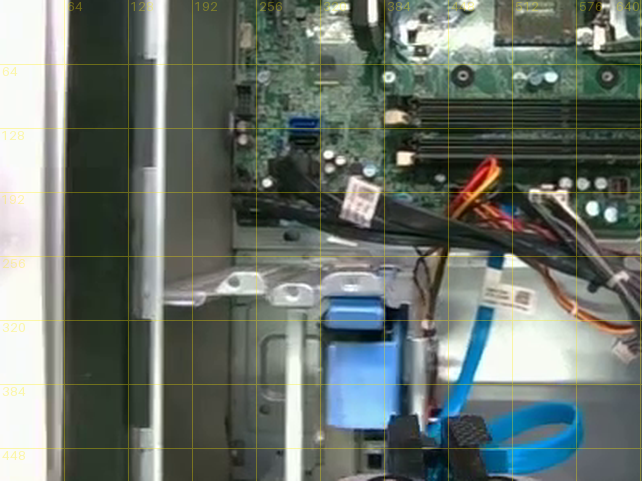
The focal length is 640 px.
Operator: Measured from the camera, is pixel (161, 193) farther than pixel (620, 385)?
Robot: No.
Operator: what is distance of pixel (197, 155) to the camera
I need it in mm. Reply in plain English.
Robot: Seen from the camera, pixel (197, 155) lies at a depth of 268 millimetres.
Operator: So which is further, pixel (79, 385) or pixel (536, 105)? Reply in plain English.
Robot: As for pixel (79, 385) and pixel (536, 105), the farther away is pixel (536, 105).
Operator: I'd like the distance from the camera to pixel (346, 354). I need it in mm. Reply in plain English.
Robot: The image puts pixel (346, 354) at a depth of 198 millimetres.
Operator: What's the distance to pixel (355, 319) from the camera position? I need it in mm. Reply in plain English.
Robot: From where the picture was taken, pixel (355, 319) is about 193 millimetres away.
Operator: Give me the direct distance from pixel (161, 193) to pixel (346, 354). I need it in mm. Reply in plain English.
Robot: Going straight from pixel (161, 193) to pixel (346, 354) covers 74 millimetres.
